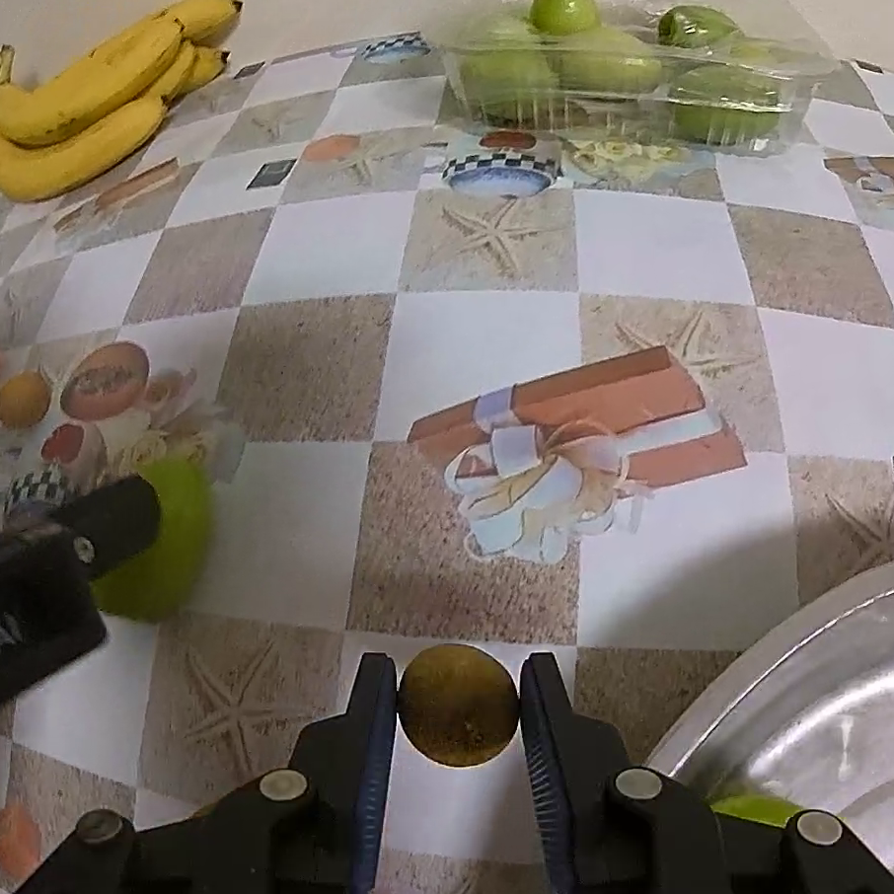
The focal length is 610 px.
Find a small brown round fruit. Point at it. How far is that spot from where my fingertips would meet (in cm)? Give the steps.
Where the fingertips would meet: at (456, 683), depth: about 12.9 cm
Small brown round fruit: at (456, 691), depth: about 11.8 cm
Ahead = object depth - fingertip depth = 11.8 - 12.9 = -1.1 cm
Right of the fingertips: about 0.0 cm
Down from the fingertips: about -0.2 cm
Distance = sqrt(ahead^2 + right^2 + down^2) = sqrt((-1.1)^2 + 0.0^2 + (-0.2)^2) = 1.1 cm
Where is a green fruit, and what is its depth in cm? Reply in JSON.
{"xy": [155, 579], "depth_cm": 16.3}
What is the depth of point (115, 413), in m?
0.22
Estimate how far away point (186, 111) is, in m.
0.32
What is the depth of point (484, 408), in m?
0.19
